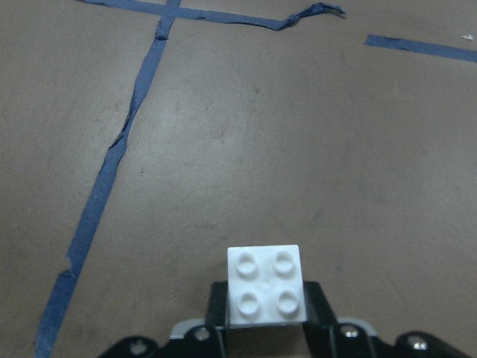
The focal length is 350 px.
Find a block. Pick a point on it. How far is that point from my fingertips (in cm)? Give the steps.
Where the fingertips would meet: at (265, 303), depth: about 16.0 cm
Block: at (265, 281), depth: about 14.4 cm
Forward = object depth - fingertip depth = 14.4 - 16.0 = -1.6 cm
Right of the fingertips: about -0.1 cm
Down from the fingertips: about -1.5 cm
Distance = sqrt(forward^2 + right^2 + down^2) = sqrt((-1.6)^2 + (-0.1)^2 + (-1.5)^2) = 2.2 cm
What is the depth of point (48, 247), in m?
0.173
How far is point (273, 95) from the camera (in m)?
0.213
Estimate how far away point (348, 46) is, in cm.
23.1
